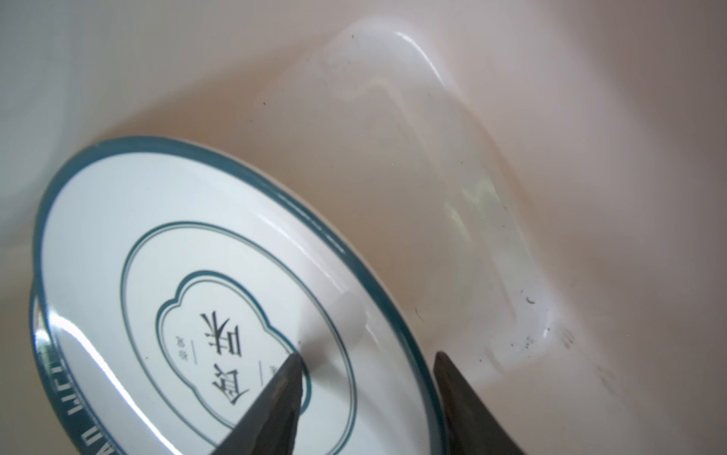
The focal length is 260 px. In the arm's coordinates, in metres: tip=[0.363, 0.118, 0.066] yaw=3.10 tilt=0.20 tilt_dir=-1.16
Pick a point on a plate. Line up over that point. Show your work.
Plate: pixel (195, 277)
Spot straight below the gripper: (365, 368)
Error right in the picture ≈ -0.070 m
Error up in the picture ≈ 0.026 m
Picture right, in the arm's axes = (cos(yaw), sin(yaw)) = (cos(3.10), sin(3.10)) = (-0.999, 0.042)
Picture up, in the arm's axes = (-sin(yaw), cos(yaw)) = (-0.042, -0.999)
Move = error right × picture right + error up × picture up = -0.070 × (-0.999, 0.042) + 0.026 × (-0.042, -0.999) = (0.069, -0.029) m
Goal = tip + move = (0.363, 0.118) + (0.069, -0.029) = (0.432, 0.089) m
Distance to move = √(0.069² + (-0.029)²) = 0.075 m
Lined up before the move (within 0.02 m)? 0.075 ≥ 0.02, so no
